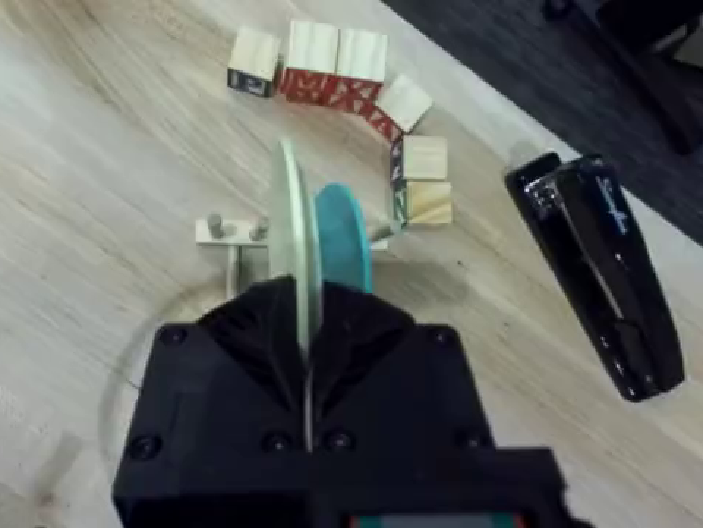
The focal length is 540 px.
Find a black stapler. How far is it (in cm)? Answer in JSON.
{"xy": [602, 279], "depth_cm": 35.3}
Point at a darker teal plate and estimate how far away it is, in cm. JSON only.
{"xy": [343, 241], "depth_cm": 27.2}
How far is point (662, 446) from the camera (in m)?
0.385
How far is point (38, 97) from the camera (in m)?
0.351
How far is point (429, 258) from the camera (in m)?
0.376
